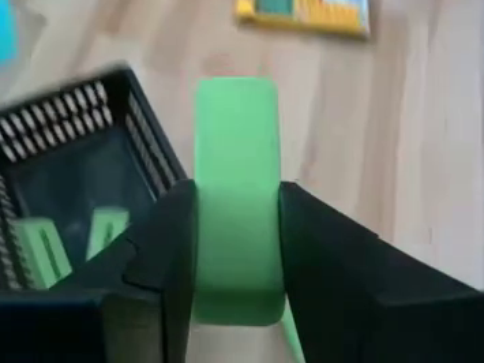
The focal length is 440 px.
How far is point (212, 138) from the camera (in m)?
0.11
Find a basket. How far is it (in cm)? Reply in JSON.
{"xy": [62, 244], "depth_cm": 27.2}
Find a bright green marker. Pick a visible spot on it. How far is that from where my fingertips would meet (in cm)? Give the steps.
Where the fingertips would meet: at (235, 200), depth ≈ 11.0 cm
Bright green marker: at (235, 201), depth ≈ 10.0 cm
Ahead = object depth - fingertip depth = 10.0 - 11.0 = -1.0 cm
Right of the fingertips ≈ -0.1 cm
Down from the fingertips ≈ -0.1 cm
Straight-line distance = sqrt(ahead^2 + right^2 + down^2) = sqrt((-1.0)^2 + (-0.1)^2 + (-0.1)^2) = 1.0 cm
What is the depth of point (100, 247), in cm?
27.0
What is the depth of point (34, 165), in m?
0.30
